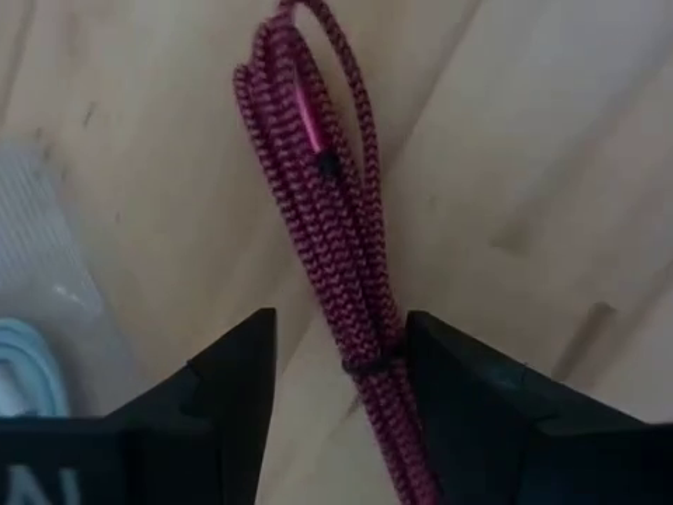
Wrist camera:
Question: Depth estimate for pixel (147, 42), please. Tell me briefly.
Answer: 123 mm, roughly.

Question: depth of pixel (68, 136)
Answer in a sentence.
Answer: It's 131 mm away.

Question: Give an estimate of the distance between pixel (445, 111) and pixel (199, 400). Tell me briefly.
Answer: 89 mm or so.

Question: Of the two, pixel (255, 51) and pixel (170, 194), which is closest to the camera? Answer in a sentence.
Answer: Pixel (255, 51) is closer to the camera.

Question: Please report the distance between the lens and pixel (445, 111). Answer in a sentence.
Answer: The camera is 114 mm from pixel (445, 111).

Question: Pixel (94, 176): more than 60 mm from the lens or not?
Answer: Yep

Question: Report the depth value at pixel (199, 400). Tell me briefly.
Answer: Somewhere near 62 mm.

